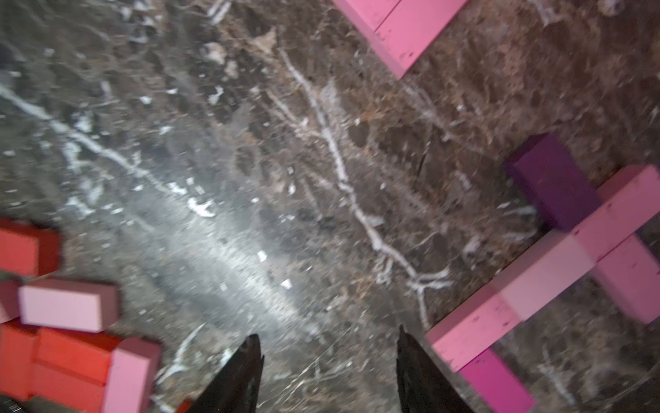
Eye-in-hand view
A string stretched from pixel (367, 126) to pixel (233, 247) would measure 131 mm.
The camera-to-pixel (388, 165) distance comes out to 168 mm.
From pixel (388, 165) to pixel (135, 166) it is 187 mm.
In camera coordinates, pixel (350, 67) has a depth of 159 mm.
